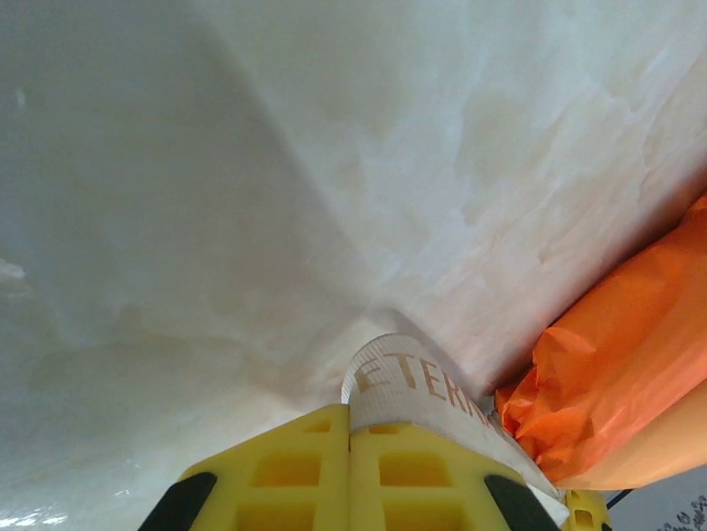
Hey, which is nearer the camera, the ribbon seen at 414,387 or the orange paper seen at 619,366? Return JSON.
=> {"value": "ribbon"}
Hey, which is nearer the camera, the surface at 359,326 or the surface at 666,489? Return JSON.
=> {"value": "surface at 359,326"}
Hey, which is nearer the camera, the surface at 271,383 or the surface at 559,465? Return JSON.
=> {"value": "surface at 271,383"}
Hey, which is nearer the camera, the surface at 359,99 or the surface at 526,106? Return JSON.
=> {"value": "surface at 359,99"}
Give the depth of the surface at 336,108 relative to the camera. Report lengths in inches. Return JSON.
=> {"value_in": 2.4}
Estimate the distance that separates the ribbon seen at 414,387 and the surface at 559,465. Report lengths in inches. Return JSON.
=> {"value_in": 4.7}
how far is it the surface at 359,326 to the orange paper seen at 619,366
Report lengths in inches. Return JSON.
=> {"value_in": 4.6}
I need the actual distance from the surface at 359,99 to the surface at 271,383, not the on-screen one. Report lengths in inches. Return JSON.
=> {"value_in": 2.6}
